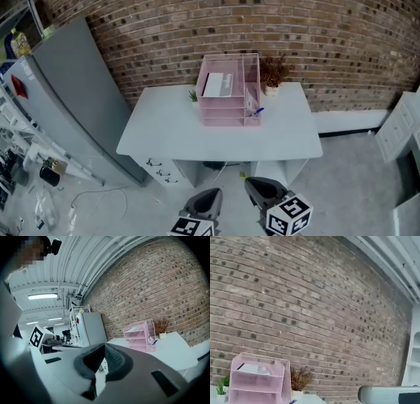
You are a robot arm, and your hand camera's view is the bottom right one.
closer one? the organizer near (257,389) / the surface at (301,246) organizer near (257,389)
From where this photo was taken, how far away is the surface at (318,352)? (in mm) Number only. 1041
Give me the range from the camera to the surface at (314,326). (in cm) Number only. 105.3
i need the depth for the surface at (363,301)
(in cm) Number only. 140.9
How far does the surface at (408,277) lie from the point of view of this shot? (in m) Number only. 1.605
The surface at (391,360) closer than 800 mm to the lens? No
